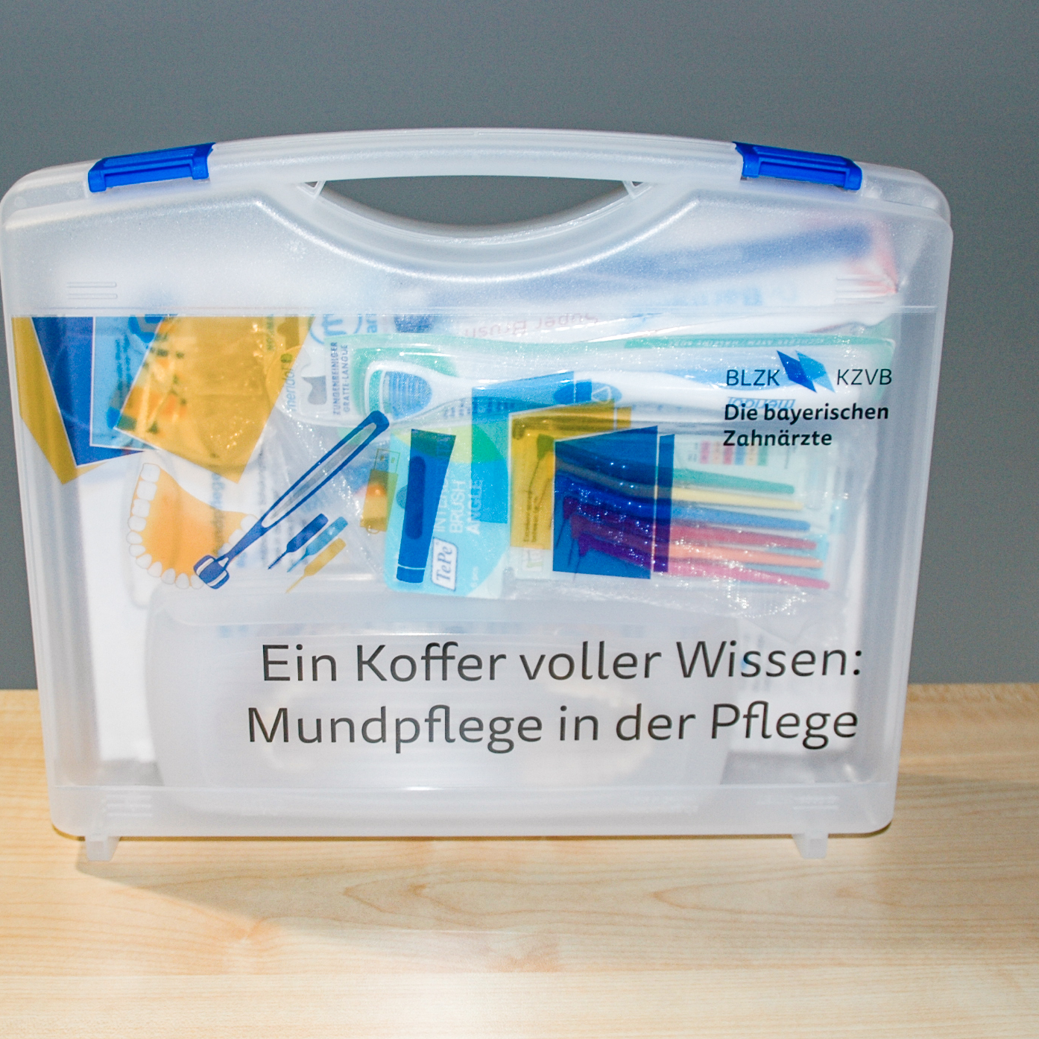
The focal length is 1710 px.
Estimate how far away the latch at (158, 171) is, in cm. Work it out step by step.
Edges: (87, 175), (207, 161)
Actual span: about 4.6 cm
Apparent span = sqrt((207 - 87)^2 + (175 - 161)^2) = 121 px
Depth = focal length * actual span / apparent span = 1710 * 4.6 / 121 = 65.0 cm
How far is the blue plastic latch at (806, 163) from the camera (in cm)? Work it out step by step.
Edges: (743, 160), (862, 175)
Actual span: about 4.6 cm
Apparent span = sqrt((862 - 743)^2 + (175 - 160)^2) = 120 px
Depth = focal length * actual span / apparent span = 1710 * 4.6 / 120 = 65.5 cm
